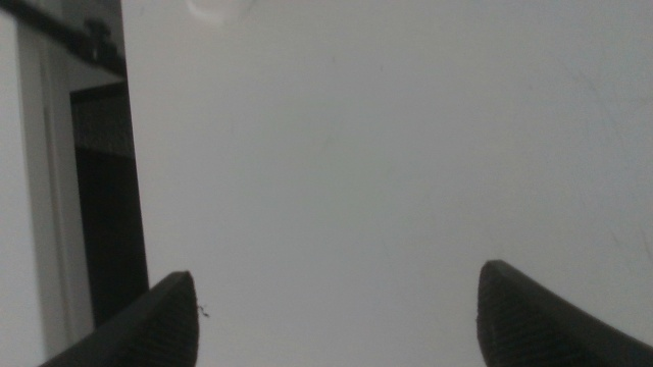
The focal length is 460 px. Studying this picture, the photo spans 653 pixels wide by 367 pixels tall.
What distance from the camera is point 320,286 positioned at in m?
0.342

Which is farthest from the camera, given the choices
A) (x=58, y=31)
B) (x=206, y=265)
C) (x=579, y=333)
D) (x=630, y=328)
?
(x=58, y=31)

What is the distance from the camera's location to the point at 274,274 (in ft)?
1.148

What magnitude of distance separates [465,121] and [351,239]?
119 millimetres

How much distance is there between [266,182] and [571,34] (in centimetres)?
24.5

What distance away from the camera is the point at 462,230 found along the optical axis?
12.80 inches

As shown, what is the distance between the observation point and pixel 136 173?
39.6cm

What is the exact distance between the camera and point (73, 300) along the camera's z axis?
0.404 metres

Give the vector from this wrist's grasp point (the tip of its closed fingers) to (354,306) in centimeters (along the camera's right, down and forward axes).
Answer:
(1.3, 5.9, 21.6)

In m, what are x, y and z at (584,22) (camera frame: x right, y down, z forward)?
(0.177, -0.114, 0.325)

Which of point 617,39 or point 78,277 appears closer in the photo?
point 617,39

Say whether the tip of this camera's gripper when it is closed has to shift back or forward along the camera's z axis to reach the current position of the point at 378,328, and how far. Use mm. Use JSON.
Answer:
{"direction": "forward", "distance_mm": 211}

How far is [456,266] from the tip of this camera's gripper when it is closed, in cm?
22.3

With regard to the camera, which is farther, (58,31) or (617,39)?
(58,31)

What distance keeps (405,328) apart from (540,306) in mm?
248

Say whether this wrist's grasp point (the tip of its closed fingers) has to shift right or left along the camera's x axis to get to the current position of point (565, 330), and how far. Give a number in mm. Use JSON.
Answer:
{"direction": "right", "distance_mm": 37}

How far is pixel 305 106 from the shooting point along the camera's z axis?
36.0cm

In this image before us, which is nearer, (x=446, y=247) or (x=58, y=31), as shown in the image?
(x=446, y=247)

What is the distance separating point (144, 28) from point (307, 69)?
14.9 cm

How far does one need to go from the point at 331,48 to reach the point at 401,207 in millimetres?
136

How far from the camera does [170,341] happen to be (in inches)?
3.85

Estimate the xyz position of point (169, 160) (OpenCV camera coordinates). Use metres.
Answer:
(-0.132, -0.021, 0.377)

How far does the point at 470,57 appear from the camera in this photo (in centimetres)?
33.9

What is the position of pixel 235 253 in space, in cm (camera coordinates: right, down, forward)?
(-7.5, 5.2, 35.8)

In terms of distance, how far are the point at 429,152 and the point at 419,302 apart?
0.353 feet

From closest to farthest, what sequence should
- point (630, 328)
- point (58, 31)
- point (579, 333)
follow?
point (579, 333) → point (630, 328) → point (58, 31)

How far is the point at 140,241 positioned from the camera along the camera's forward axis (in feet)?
1.366
